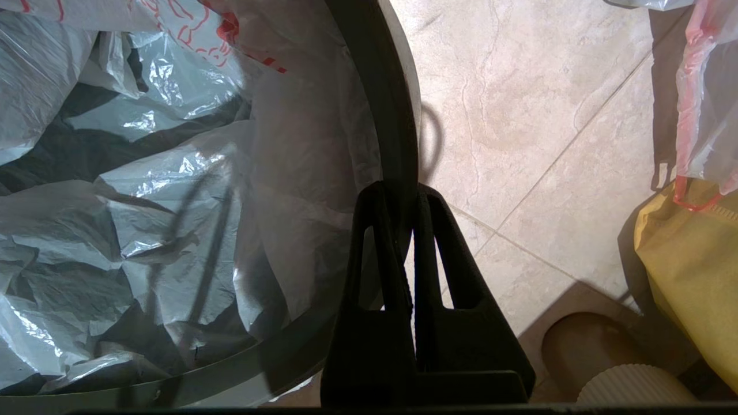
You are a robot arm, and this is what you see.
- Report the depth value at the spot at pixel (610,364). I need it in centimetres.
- 51.5 cm
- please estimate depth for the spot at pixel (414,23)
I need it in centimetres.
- 37.0 cm
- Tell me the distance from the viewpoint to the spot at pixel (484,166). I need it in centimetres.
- 45.6 cm
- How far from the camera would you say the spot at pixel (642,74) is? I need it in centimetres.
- 42.7 cm
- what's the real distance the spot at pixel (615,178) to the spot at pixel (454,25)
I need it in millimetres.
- 302 mm
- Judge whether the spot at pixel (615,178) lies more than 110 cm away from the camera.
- no
